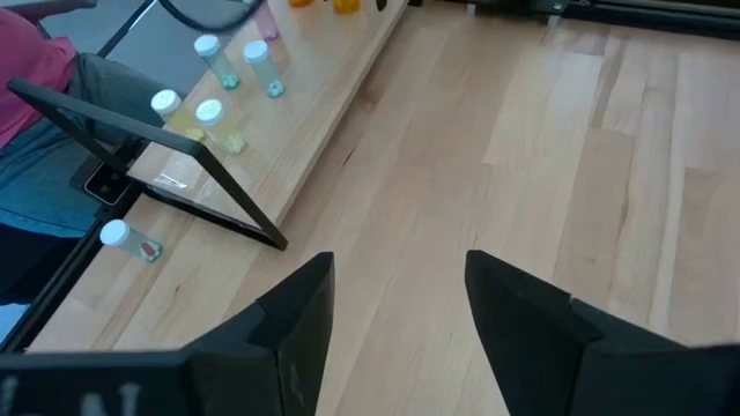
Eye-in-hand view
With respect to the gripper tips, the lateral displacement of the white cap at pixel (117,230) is 25.9 centimeters to the left.
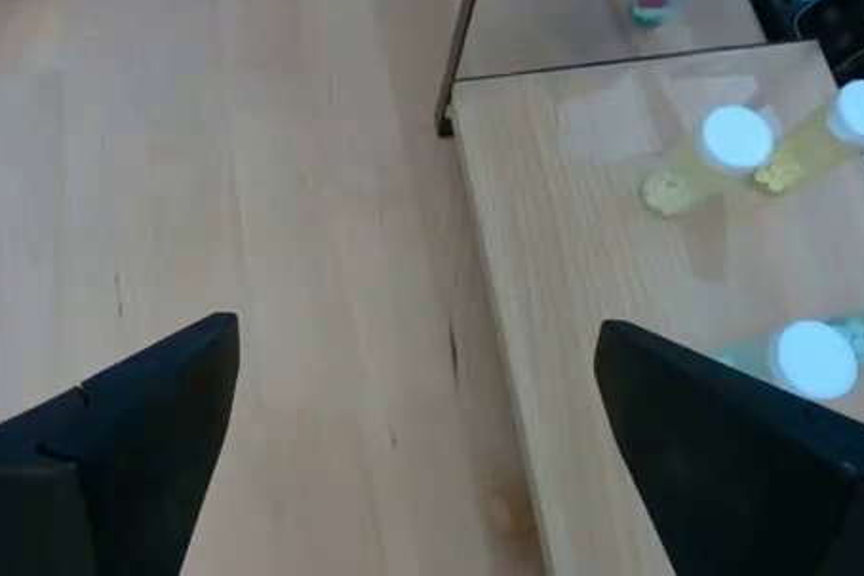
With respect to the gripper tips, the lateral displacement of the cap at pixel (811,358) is 14.1 centimeters to the right.
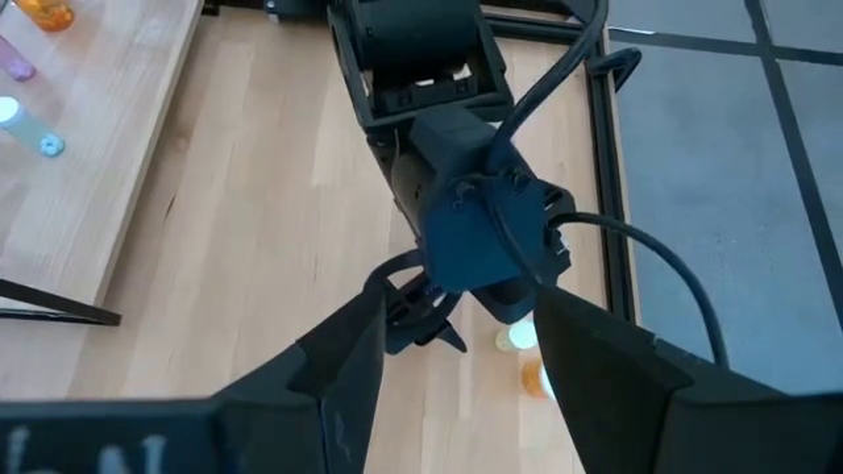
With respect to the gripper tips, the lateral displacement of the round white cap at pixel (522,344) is 8.0 centimeters to the right.
